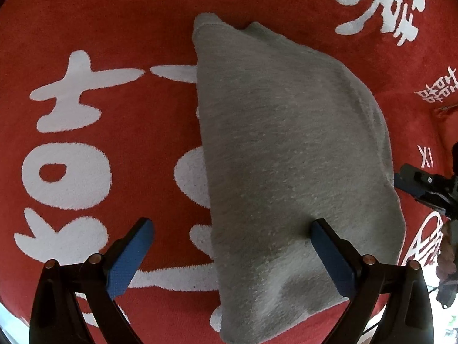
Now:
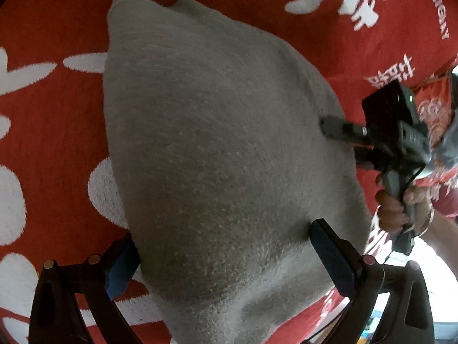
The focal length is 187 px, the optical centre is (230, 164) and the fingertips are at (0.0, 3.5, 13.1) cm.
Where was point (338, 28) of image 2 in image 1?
[383, 45]
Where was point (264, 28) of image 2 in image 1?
[321, 49]
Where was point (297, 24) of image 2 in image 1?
[348, 44]
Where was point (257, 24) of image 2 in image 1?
[315, 45]
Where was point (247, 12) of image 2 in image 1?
[305, 36]
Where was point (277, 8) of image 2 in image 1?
[329, 30]
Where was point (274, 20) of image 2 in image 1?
[328, 42]
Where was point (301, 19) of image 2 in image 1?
[351, 39]
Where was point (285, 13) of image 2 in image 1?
[336, 35]
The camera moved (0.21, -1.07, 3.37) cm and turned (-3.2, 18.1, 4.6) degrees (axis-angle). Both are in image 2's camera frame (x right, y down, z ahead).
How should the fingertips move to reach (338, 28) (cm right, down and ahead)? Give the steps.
Same point in image 1: (383, 45)
Lens distortion: too large to triangulate
Estimated depth ~ 15.3 cm
Right of the camera ~ 13.2 cm
Down from the camera ~ -16.5 cm
Offset = (right, down, depth) - fingertips = (13.2, -16.5, 15.3) - (0.0, 3.5, 13.1) = (13.2, -20.0, 2.2) cm
Between the fingers? no
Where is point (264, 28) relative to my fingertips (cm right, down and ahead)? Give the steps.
Same point in image 1: (321, 49)
Lens distortion: too large to triangulate
Estimated depth ~ 15.2 cm
Right of the camera ~ 3.5 cm
Down from the camera ~ -13.9 cm
Offset = (right, down, depth) - fingertips = (3.5, -13.9, 15.2) - (0.0, 3.5, 13.1) = (3.5, -17.4, 2.1) cm
Between the fingers? no
